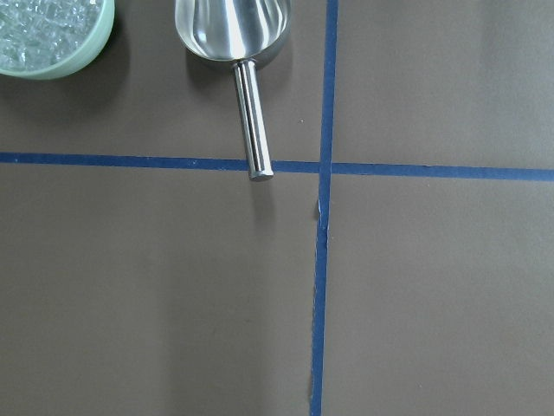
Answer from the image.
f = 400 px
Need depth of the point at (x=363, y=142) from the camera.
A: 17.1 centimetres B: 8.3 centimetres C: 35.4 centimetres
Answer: C
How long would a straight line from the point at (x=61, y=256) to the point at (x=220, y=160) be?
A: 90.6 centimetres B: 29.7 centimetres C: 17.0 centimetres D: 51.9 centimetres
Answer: C
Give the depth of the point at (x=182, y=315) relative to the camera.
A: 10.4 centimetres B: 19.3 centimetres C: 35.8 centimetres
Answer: C
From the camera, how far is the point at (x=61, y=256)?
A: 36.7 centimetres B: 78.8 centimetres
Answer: A
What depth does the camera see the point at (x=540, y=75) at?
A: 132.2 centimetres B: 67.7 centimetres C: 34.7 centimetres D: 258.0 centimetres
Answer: C
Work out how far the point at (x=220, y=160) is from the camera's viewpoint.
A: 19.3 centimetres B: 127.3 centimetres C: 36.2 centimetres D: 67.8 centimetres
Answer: C
